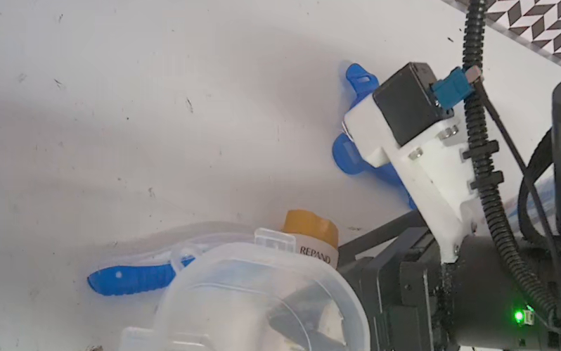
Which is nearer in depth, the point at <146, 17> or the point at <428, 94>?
The point at <428, 94>
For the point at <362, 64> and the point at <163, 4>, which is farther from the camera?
The point at <362, 64>
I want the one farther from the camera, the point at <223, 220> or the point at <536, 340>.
The point at <223, 220>
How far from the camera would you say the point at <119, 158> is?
0.309 meters
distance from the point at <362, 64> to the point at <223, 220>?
0.220 meters
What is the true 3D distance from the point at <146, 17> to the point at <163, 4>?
0.020 meters
